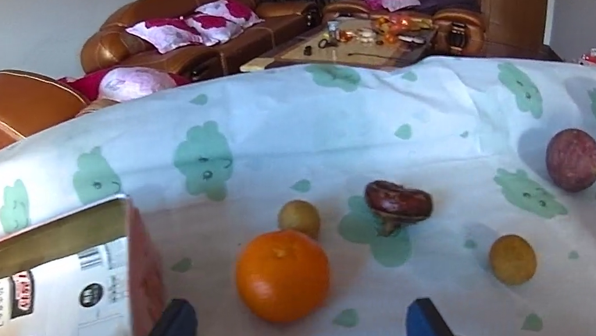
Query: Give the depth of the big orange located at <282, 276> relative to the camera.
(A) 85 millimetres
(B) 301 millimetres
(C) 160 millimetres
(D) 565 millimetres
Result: (C)
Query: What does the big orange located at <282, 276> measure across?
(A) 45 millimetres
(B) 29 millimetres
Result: (A)
